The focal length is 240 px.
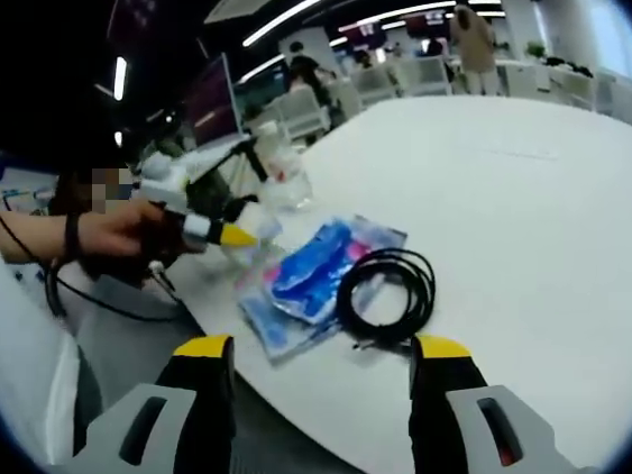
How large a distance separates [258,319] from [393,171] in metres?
0.37

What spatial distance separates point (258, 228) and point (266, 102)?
4.31 metres

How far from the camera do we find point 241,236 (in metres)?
0.30

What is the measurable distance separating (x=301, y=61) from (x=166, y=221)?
10.392ft

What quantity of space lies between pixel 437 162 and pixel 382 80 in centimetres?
253.4

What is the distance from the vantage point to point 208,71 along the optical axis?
498mm

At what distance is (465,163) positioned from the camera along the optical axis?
0.38 meters

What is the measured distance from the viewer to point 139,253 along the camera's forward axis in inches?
10.02

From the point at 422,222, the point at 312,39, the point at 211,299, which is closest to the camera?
the point at 422,222

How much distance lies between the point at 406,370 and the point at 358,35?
3892mm

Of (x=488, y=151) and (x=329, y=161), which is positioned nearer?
(x=488, y=151)

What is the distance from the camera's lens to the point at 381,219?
13.88 inches

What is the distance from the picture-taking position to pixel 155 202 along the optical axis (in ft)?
0.85

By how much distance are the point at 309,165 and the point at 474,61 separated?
247.4cm

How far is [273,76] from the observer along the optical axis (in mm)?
3565

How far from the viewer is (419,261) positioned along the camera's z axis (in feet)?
0.88

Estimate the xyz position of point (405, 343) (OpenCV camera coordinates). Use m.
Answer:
(0.082, 0.097, 0.192)

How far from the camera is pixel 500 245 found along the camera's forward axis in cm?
22.8

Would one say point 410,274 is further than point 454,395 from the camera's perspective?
Yes

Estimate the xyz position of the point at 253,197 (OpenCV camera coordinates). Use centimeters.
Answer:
(-15.2, -9.7, 56.0)

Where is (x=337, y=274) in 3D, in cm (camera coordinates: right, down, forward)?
(2.6, 4.5, 28.4)

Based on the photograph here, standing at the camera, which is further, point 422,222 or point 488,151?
point 488,151

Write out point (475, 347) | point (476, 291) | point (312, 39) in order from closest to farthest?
point (475, 347) → point (476, 291) → point (312, 39)
